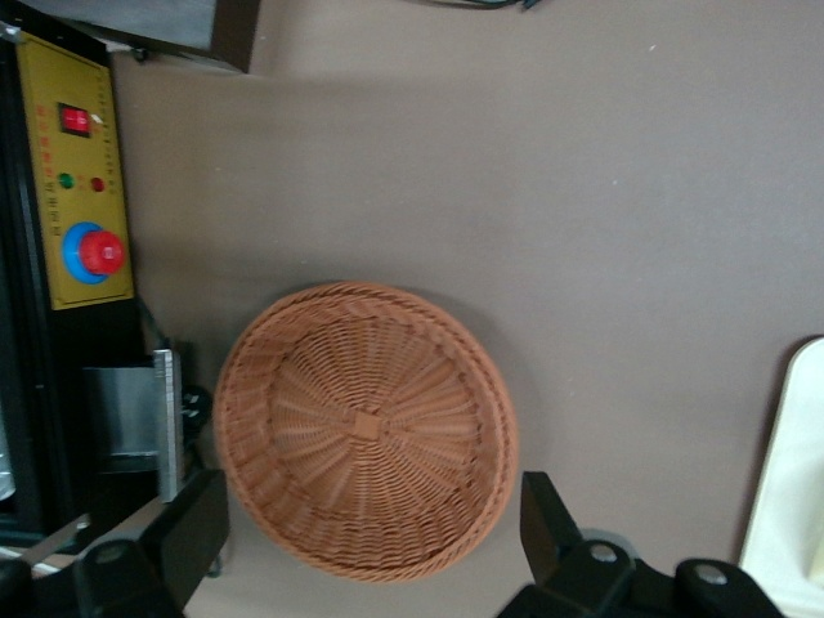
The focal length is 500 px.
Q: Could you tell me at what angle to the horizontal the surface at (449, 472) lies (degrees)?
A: Approximately 5°
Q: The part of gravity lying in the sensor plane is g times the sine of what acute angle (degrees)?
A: Approximately 14°
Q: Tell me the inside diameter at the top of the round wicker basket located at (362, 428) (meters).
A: Approximately 0.27 metres
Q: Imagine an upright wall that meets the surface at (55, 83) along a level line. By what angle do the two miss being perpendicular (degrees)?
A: Approximately 89°
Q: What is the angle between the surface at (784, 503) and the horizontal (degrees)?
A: Approximately 1°
